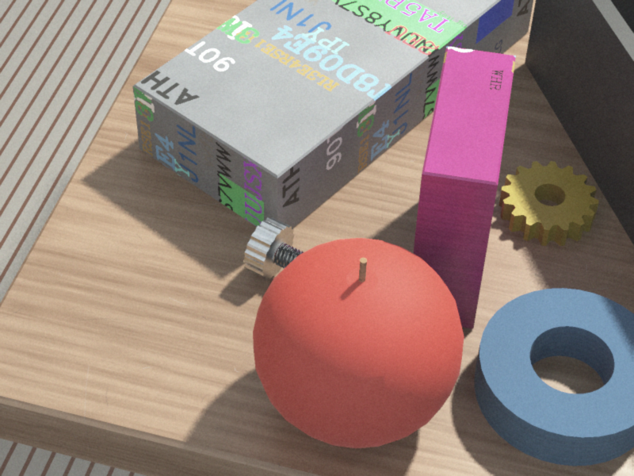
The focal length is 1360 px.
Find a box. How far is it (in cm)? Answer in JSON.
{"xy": [464, 171], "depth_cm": 48.9}
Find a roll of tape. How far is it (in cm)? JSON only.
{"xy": [544, 407], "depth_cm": 50.0}
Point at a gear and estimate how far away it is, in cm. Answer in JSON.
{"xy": [544, 216], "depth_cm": 57.7}
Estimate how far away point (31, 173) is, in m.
1.776
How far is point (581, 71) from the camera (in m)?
0.597
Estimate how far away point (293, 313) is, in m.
0.471
